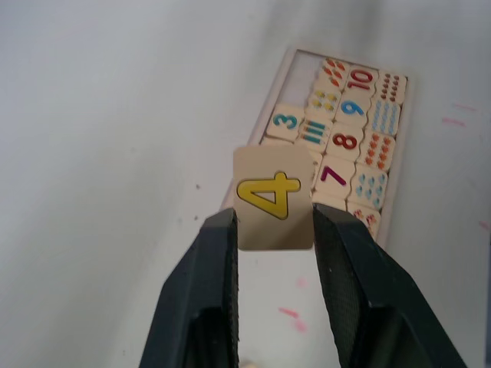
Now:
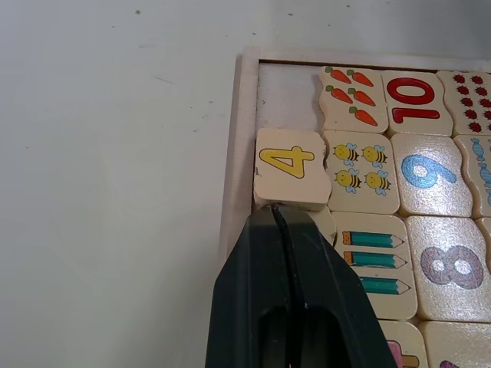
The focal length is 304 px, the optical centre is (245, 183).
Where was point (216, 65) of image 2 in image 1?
[277, 48]
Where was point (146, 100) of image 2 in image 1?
[244, 57]
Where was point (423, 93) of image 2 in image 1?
[366, 78]
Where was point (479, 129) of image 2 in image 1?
[384, 98]
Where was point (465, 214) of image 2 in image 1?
[359, 126]
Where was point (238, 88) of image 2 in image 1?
[284, 60]
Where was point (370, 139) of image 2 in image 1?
[333, 91]
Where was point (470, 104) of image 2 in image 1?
[386, 87]
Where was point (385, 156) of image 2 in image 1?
[336, 99]
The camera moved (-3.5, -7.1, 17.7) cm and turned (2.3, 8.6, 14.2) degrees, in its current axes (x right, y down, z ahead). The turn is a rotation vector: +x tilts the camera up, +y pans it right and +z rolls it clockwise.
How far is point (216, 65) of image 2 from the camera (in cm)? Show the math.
Match in image 1: (277, 48)
Lens distortion: small
Without the rotation = (277, 48) rotated by (-2.3, -8.6, -14.2) degrees = (199, 64)
Disparity in x = 199 - 216 = -17 px
Pixels from centre = 199 - 245 = -46 px
Depth = (focal length * move right - pixels from centre * move ahead) / disparity = (304 * (-3.5) - (-46) * 17.7) / (-17) = (-1064 - (-814.2)) / (-17) = -249.8 / (-17) = 14.7 cm
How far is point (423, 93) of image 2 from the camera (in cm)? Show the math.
Match in image 1: (366, 78)
Lens distortion: small
Without the rotation = (366, 78) rotated by (-2.3, -8.6, -14.2) degrees = (289, 76)
Disparity in x = 289 - 423 = -134 px
Pixels from centre = 289 - 245 = 44 px
Depth = (focal length * move right - pixels from centre * move ahead) / disparity = (304 * (-3.5) - 44 * 17.7) / (-134) = (-1064 - 778.8) / (-134) = -1842.8 / (-134) = 13.8 cm
